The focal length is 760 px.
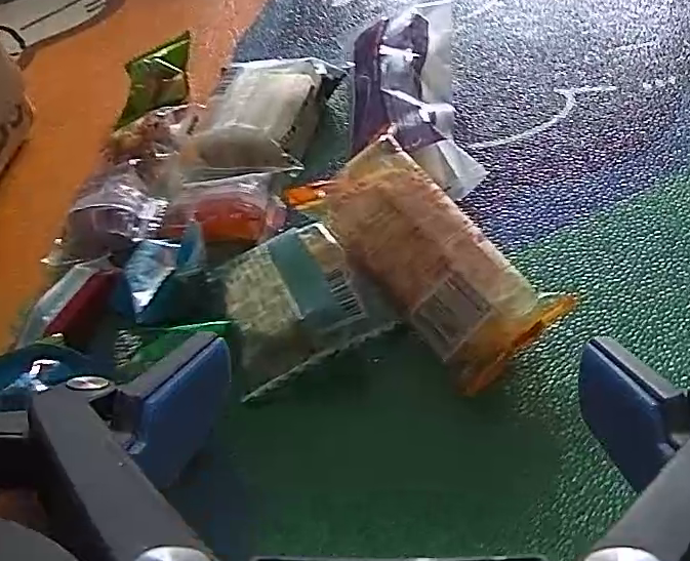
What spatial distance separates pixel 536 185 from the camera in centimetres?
30.9

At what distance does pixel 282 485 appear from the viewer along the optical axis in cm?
24.9

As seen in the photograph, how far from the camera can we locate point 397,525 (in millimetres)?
231

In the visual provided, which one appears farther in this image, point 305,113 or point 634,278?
point 305,113

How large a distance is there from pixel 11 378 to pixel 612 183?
0.252m

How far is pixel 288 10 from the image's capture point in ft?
1.482

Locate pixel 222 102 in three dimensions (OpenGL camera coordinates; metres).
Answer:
(-0.058, 0.083, -0.352)

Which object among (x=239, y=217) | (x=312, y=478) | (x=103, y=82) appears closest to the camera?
(x=312, y=478)

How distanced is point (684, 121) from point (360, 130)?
14.4 cm

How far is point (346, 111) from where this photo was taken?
0.372 meters

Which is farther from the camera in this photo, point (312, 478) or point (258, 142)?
point (258, 142)

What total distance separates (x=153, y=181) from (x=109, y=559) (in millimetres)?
292

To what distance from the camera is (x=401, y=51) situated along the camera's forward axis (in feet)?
1.087

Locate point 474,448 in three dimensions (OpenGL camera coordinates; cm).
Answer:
(4.1, -5.5, -24.1)

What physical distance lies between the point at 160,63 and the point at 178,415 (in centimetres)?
31.6

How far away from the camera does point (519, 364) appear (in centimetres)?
25.7

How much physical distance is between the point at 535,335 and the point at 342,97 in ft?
0.604

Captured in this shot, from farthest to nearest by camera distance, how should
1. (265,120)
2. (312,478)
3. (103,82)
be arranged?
1. (103,82)
2. (265,120)
3. (312,478)

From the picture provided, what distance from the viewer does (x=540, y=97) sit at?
343mm

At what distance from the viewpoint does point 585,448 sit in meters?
0.231

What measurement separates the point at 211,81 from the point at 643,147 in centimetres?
24.0

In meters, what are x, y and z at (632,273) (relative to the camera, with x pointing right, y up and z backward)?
(0.105, 0.001, -0.267)

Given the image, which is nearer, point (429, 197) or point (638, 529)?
point (638, 529)
